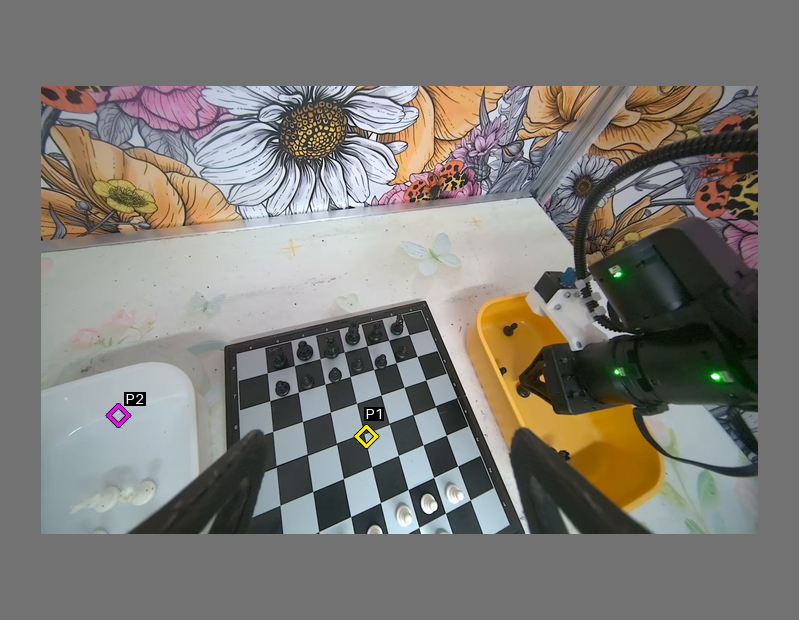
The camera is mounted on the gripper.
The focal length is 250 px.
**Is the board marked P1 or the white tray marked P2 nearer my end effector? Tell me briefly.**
The nearer one: the board.

